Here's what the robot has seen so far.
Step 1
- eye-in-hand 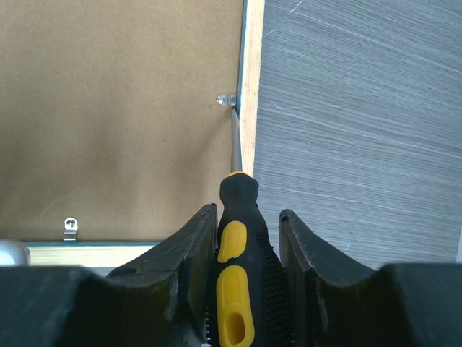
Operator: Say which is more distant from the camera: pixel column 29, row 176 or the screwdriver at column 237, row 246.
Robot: Pixel column 29, row 176
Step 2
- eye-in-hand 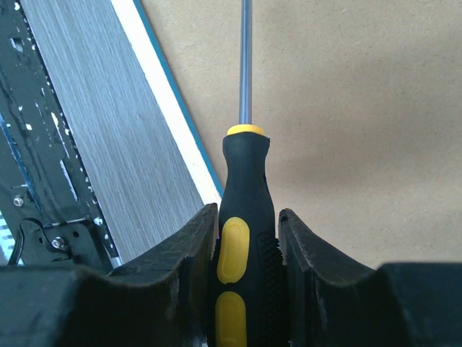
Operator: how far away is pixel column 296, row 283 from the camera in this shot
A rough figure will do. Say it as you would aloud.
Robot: Ninety millimetres
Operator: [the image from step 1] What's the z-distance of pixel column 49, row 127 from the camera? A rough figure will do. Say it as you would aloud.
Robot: Two hundred twenty-five millimetres
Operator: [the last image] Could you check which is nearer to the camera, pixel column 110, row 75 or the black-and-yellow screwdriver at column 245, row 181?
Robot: The black-and-yellow screwdriver at column 245, row 181
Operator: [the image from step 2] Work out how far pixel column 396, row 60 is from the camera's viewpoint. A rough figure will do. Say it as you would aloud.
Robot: One hundred ninety-one millimetres
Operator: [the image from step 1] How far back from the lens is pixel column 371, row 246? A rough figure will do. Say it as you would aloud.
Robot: Two hundred ninety-six millimetres
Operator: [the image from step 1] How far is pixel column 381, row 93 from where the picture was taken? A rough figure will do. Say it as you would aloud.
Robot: Two hundred ninety-three millimetres
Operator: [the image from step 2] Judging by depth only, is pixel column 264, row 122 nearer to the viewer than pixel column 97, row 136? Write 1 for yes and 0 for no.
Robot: 1
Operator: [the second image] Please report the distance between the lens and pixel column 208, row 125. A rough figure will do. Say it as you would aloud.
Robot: Two hundred thirty-five millimetres
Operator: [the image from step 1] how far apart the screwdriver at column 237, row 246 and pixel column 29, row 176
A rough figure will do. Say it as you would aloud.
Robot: One hundred eighty millimetres
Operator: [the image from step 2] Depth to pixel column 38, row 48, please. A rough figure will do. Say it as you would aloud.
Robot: Two hundred sixty-five millimetres
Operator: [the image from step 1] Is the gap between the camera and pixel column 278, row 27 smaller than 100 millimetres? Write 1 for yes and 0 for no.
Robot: 0
